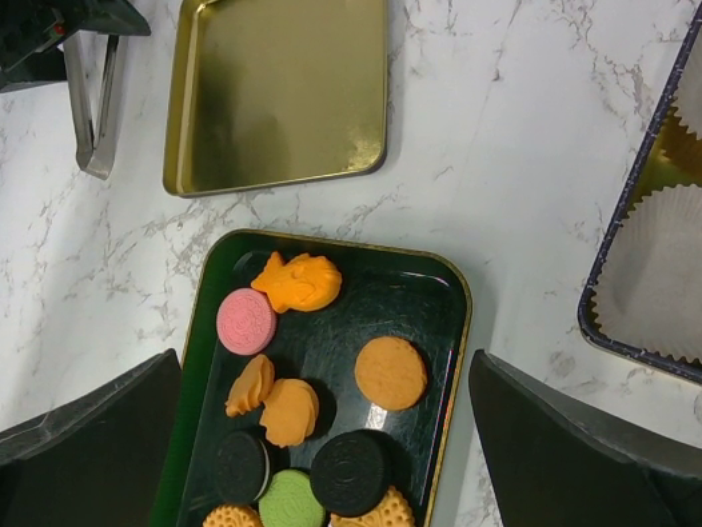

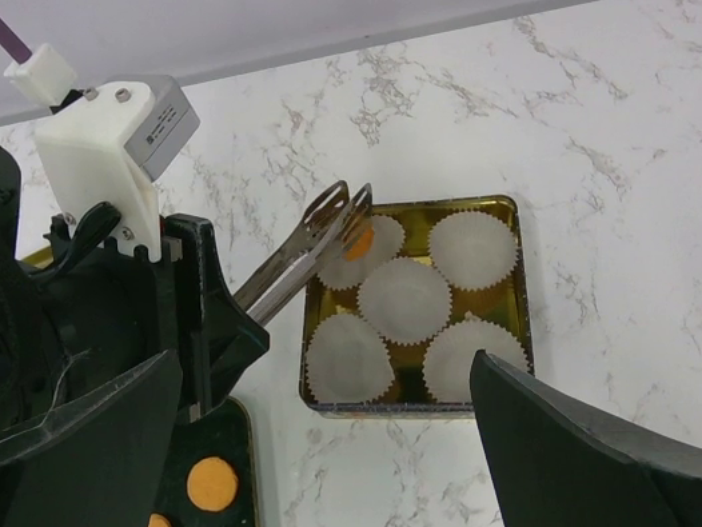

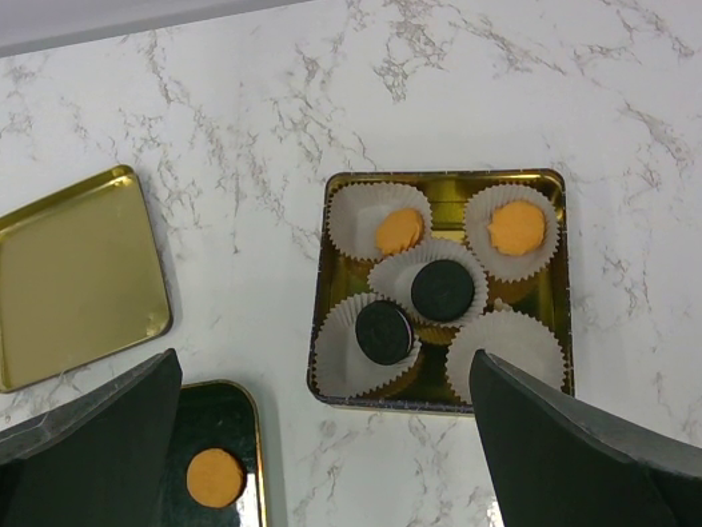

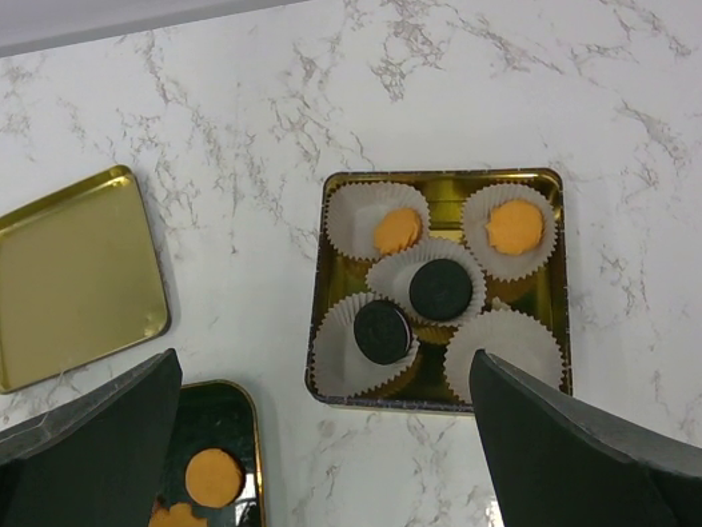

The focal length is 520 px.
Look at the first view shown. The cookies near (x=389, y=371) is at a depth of 0.299 metres.
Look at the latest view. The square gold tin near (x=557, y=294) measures 0.173 metres across.
